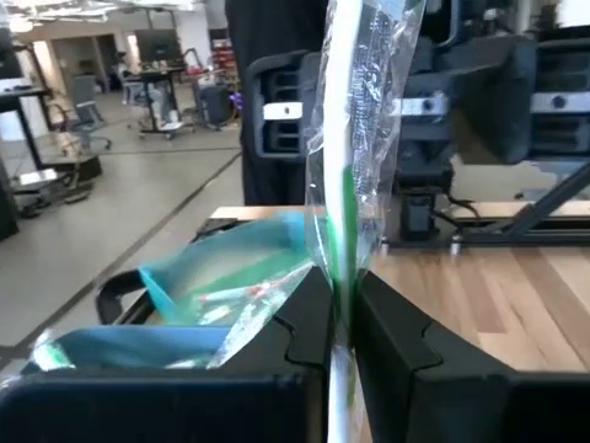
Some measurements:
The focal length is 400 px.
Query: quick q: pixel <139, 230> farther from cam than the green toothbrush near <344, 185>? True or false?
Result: True.
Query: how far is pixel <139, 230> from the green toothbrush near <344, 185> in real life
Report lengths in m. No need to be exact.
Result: 3.2 m.
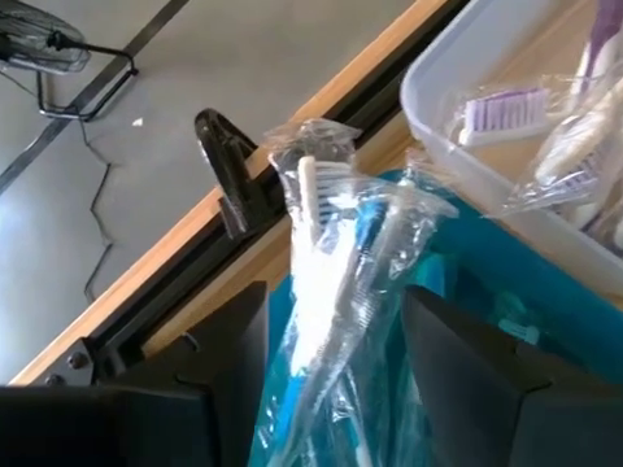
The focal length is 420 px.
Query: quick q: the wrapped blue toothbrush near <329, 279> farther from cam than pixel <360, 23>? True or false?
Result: False.
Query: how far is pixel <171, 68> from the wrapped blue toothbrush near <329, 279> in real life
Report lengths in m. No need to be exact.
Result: 1.5 m.
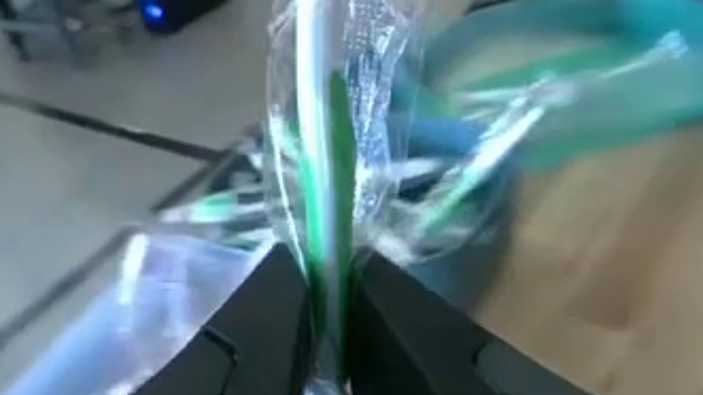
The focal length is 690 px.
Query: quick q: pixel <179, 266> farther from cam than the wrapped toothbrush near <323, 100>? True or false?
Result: True.
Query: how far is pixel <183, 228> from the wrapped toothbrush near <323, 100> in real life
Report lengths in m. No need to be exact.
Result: 0.4 m.
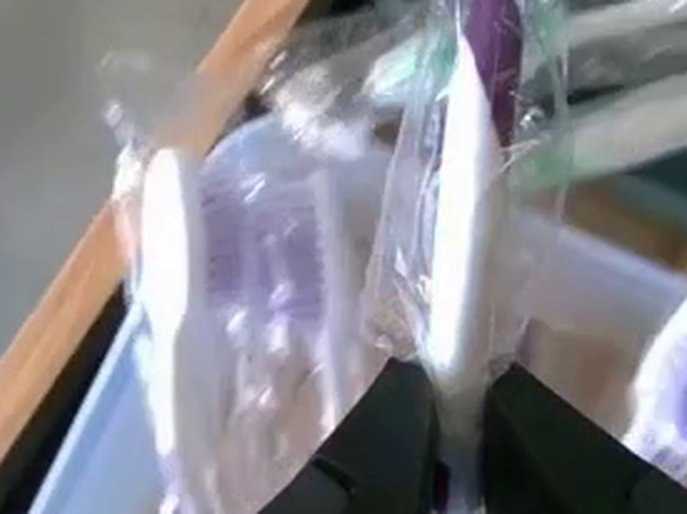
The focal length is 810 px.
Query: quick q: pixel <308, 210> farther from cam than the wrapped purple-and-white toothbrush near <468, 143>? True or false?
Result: True.
